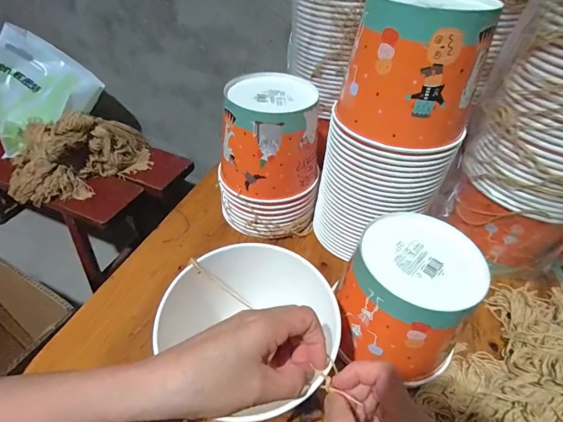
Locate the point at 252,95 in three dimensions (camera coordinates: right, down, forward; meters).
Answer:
(-0.040, -0.158, 0.444)

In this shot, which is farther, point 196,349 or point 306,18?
point 306,18

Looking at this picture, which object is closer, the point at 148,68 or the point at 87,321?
the point at 87,321

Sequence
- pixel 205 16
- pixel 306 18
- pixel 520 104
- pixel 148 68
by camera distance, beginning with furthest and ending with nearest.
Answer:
1. pixel 148 68
2. pixel 205 16
3. pixel 306 18
4. pixel 520 104

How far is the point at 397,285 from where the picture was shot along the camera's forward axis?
1.044 feet

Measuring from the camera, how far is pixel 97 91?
974 millimetres

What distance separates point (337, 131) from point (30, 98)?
995 mm

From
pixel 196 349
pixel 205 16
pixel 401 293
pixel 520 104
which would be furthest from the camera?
pixel 205 16

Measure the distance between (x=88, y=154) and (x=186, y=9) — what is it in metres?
0.466

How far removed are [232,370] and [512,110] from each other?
40.7 cm

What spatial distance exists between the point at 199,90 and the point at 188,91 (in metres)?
0.046

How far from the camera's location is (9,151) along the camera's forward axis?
927 millimetres

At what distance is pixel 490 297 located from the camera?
1.523 ft

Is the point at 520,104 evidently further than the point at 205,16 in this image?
No

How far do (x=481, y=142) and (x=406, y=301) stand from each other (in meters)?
0.261

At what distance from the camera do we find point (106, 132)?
2.923ft

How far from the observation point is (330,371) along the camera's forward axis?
0.260 m

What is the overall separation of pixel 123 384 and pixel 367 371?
0.555 ft

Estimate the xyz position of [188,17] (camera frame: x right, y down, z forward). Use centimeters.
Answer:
(-24.7, -51.6, 86.2)

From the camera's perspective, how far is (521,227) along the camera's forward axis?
42.6 centimetres

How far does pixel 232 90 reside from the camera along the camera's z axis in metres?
0.444

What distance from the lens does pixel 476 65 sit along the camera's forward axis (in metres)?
0.321

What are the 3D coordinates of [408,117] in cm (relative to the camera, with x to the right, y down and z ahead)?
(13.3, -9.9, 34.1)
